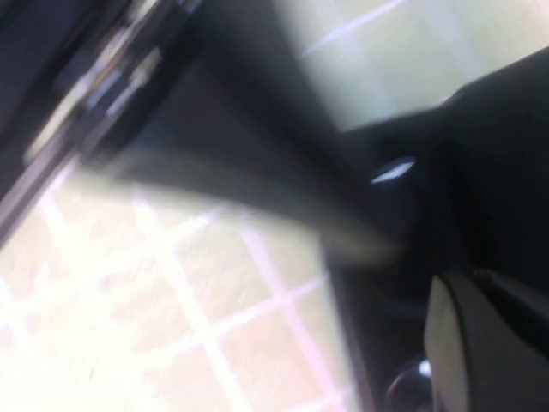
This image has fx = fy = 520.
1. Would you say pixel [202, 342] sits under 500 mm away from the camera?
yes
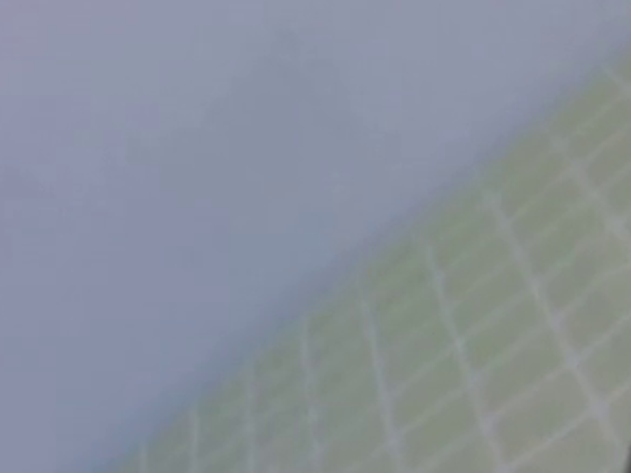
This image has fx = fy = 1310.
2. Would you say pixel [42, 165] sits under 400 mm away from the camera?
no
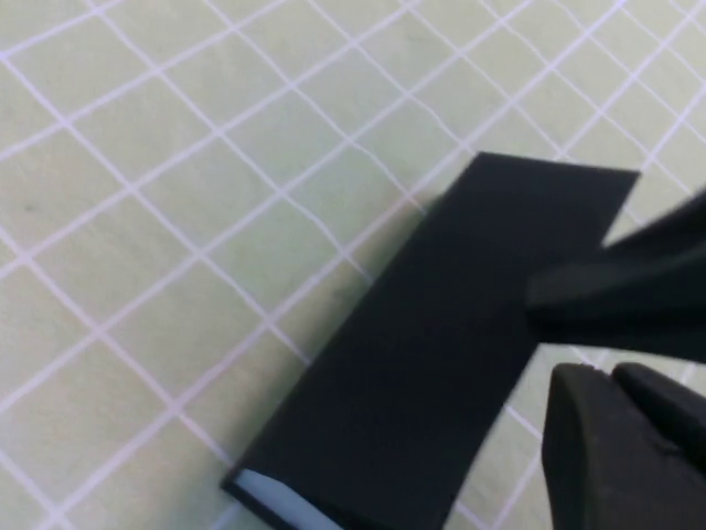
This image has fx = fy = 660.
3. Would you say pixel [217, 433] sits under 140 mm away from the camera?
no
